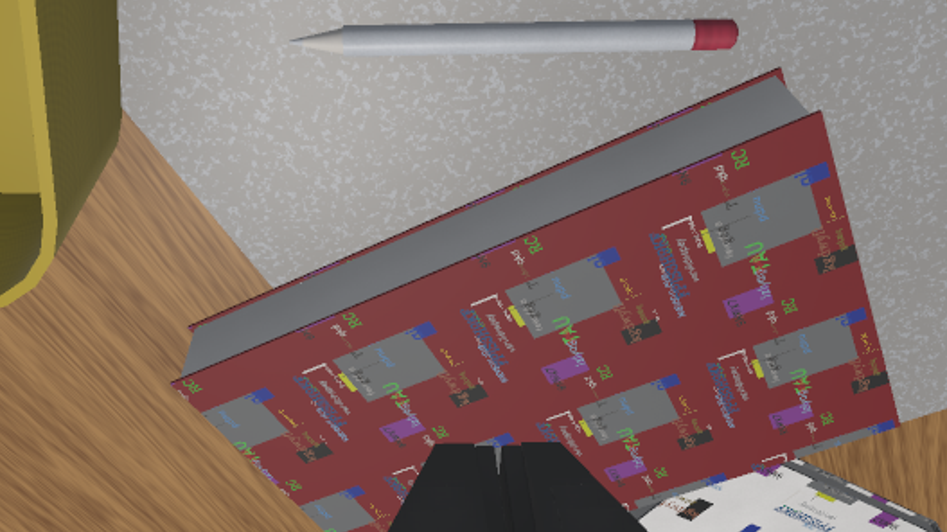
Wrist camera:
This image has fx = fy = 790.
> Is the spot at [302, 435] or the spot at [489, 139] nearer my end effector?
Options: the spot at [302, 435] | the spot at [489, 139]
the spot at [489, 139]
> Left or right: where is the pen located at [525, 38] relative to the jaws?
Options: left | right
right
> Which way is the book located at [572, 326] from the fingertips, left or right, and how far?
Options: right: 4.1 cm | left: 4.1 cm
right: 4.1 cm
